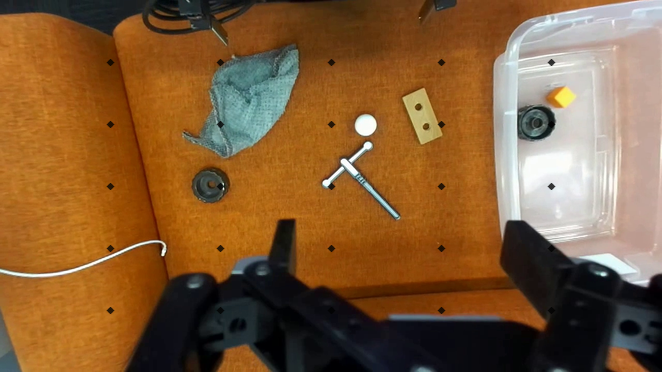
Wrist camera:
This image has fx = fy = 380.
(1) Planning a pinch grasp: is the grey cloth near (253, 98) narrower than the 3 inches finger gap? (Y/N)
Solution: N
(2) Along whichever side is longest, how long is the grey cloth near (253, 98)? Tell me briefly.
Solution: 8 inches or so.
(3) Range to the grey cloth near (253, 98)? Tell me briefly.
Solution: The depth is 25 inches.
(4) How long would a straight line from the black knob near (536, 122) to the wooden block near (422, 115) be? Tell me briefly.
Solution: Around 7 inches, point to point.
